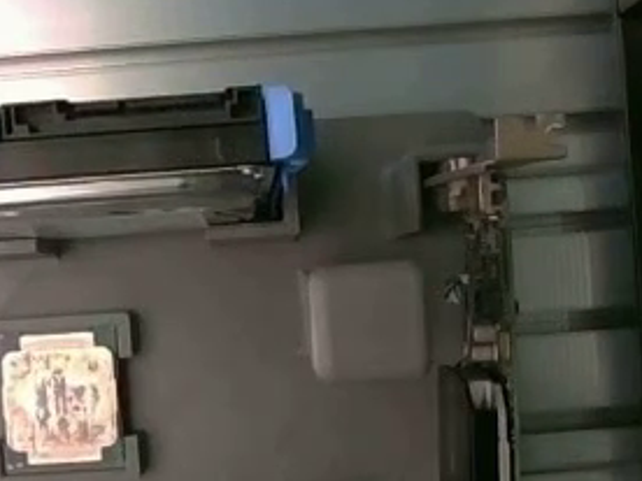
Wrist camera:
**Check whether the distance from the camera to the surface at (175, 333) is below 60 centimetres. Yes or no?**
yes

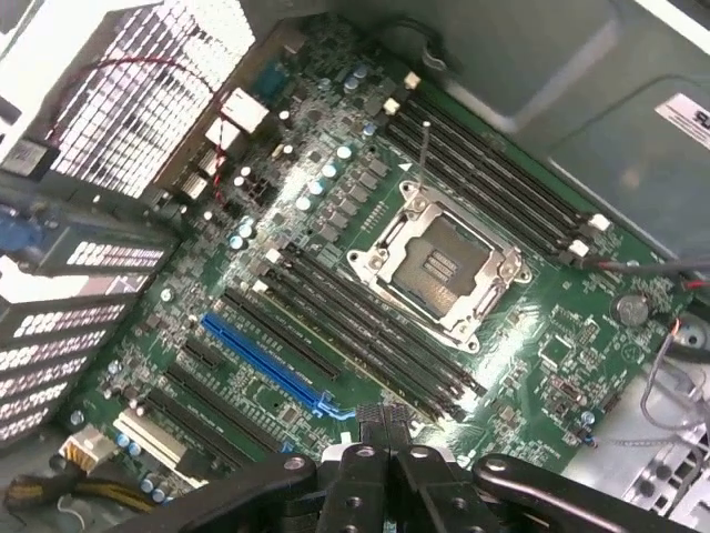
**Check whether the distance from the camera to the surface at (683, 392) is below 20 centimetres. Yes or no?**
no

